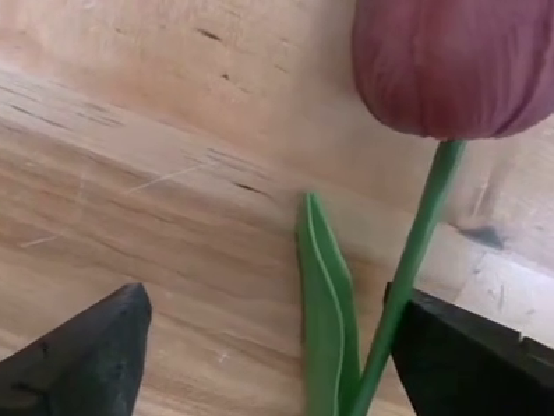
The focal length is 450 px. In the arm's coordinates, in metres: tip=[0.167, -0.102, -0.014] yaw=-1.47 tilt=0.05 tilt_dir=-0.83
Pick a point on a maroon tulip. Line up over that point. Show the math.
Maroon tulip: at (473, 46)
Going straight down, the gripper lands at: (271, 287)
Error right in the image ~ 0.028 m
Error up in the image ~ 0.056 m
Image right, in the arm's axes = (cos(yaw), sin(yaw)) = (cos(-1.47), sin(-1.47)) = (0.101, -0.995)
Image up, in the arm's axes = (-sin(yaw), cos(yaw)) = (0.995, 0.101)
Move = error right * image right + error up * image up = 0.028 * (0.101, -0.995) + 0.056 * (0.995, 0.101) = (0.059, -0.022) m
Goal = tip + move = (0.167, -0.102) + (0.059, -0.022) = (0.226, -0.124) m
Length of the move = sqrt(0.059**2 + (-0.022)**2) = 0.063 m
Lined up before moving (within 0.02 m)? 0.063 >= 0.02, so no
